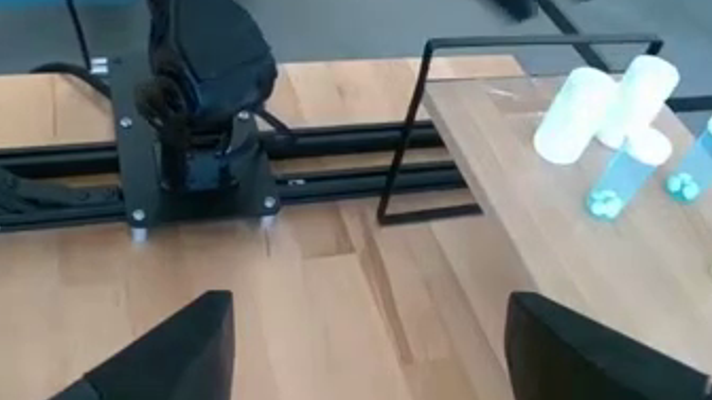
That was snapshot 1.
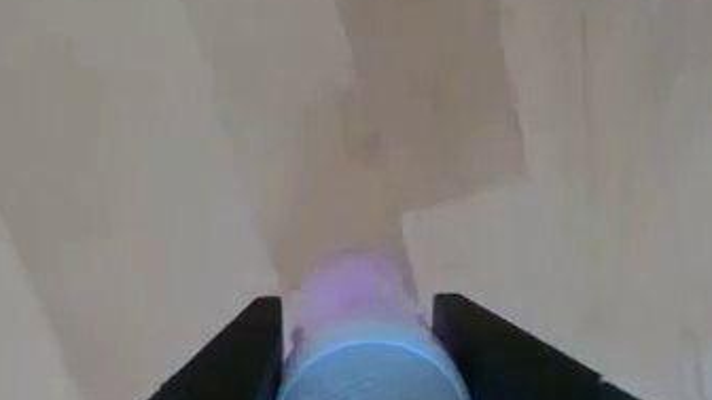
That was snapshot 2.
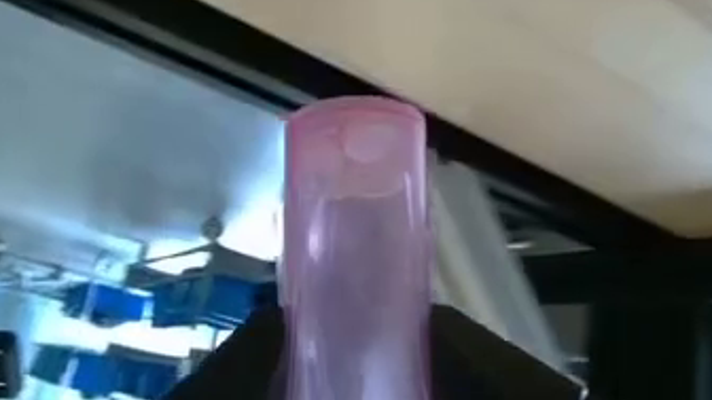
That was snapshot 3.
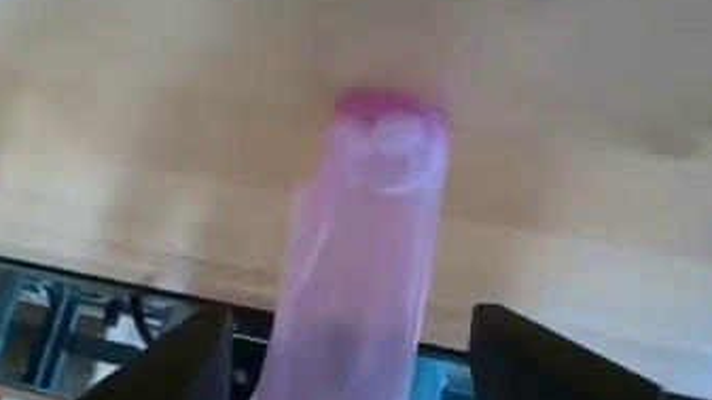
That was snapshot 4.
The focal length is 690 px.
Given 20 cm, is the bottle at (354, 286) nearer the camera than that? Yep.
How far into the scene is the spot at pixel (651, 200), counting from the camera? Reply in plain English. It's 13.8 cm away.
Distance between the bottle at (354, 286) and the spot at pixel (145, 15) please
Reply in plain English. It comes to 5.7 cm.
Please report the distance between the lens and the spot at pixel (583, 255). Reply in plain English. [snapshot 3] It's 24.0 cm away.
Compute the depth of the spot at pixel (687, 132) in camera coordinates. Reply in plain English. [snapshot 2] Depth: 23.3 cm.
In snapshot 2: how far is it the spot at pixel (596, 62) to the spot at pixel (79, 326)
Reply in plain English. Just about 20.8 cm.
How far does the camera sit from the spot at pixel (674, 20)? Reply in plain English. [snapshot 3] The camera is 12.5 cm from the spot at pixel (674, 20).
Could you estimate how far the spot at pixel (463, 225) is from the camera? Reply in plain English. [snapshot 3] Around 19.2 cm.
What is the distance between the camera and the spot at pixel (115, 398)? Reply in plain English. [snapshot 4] I'd estimate 6.7 cm.
